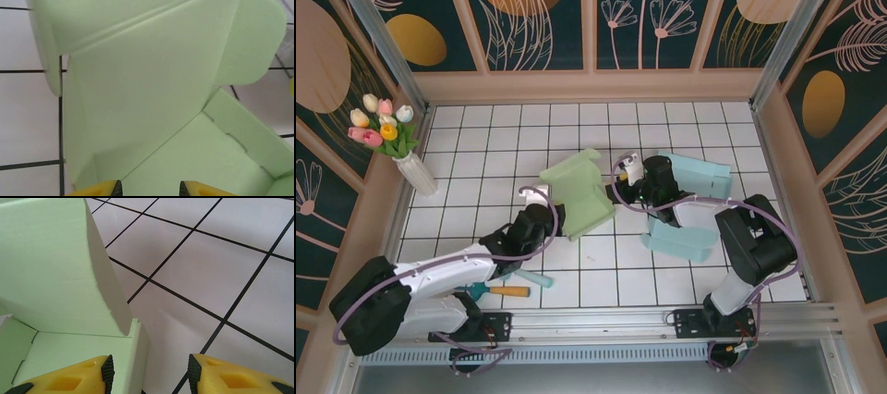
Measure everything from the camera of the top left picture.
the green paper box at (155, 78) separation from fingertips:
0.067 metres
